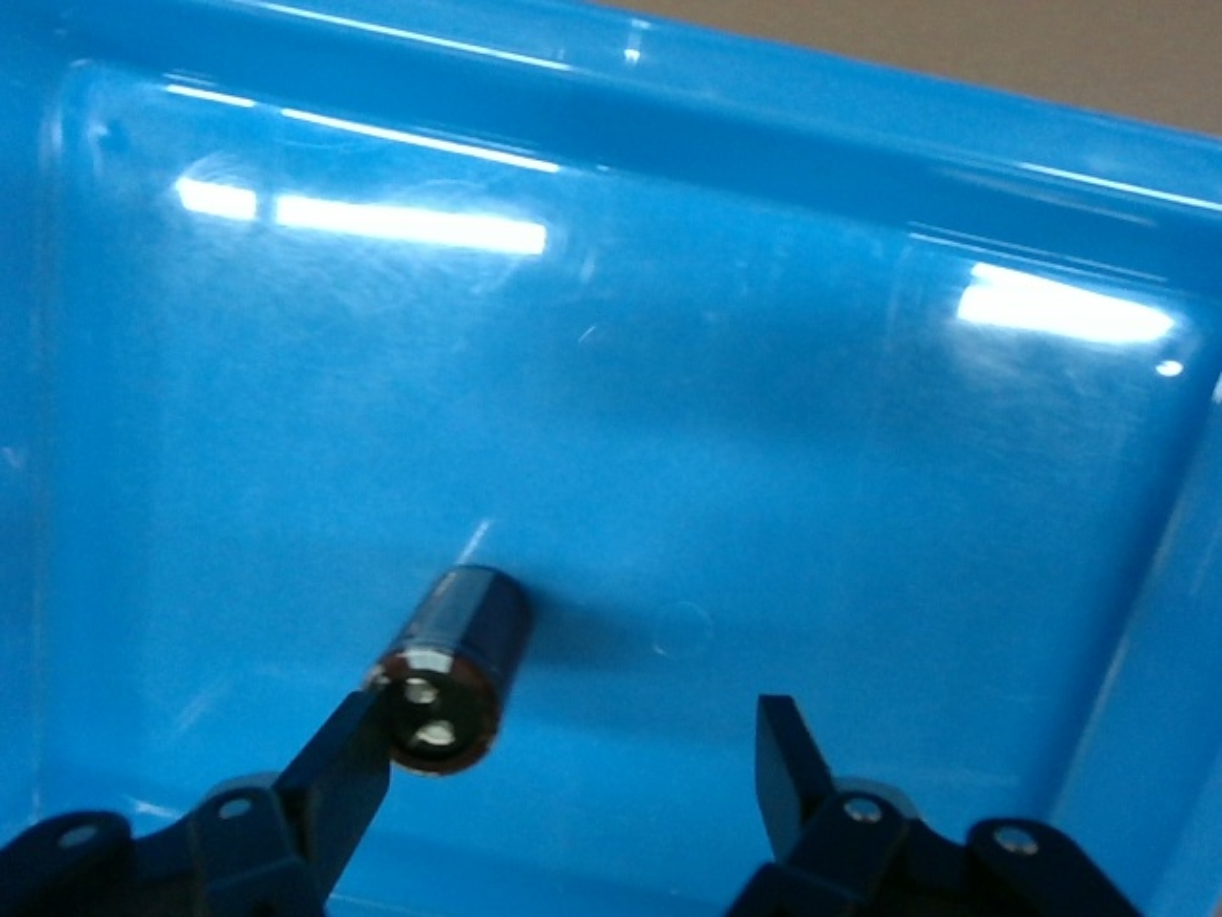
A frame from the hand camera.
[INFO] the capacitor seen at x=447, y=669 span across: 2.7 cm
